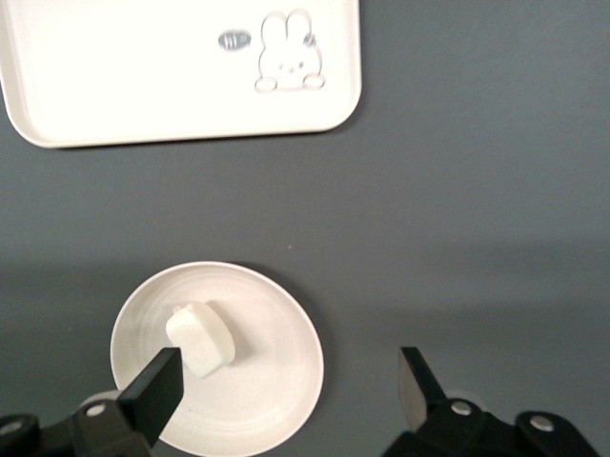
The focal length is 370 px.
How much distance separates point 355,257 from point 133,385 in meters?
0.24

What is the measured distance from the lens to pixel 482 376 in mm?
359

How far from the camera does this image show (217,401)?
1.213 ft

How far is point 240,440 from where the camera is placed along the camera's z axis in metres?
0.36

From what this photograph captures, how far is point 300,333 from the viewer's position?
0.35 meters

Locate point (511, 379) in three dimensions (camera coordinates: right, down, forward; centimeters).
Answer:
(20.0, 14.7, 35.9)

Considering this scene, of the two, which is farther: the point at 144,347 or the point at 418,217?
the point at 144,347

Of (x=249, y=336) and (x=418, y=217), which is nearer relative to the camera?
(x=418, y=217)

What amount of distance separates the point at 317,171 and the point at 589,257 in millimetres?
261

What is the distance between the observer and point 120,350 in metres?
0.35

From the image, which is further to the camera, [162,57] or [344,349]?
[344,349]

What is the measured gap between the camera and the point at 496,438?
3.86 inches

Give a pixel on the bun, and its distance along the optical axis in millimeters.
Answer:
[200,339], 311 millimeters

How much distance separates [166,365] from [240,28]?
0.923 feet

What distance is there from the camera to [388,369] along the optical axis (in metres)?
0.36

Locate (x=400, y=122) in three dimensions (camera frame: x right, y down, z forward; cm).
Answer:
(8.1, -9.4, 32.1)

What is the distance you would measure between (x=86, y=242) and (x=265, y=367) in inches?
8.32

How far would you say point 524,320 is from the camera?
34.7 cm
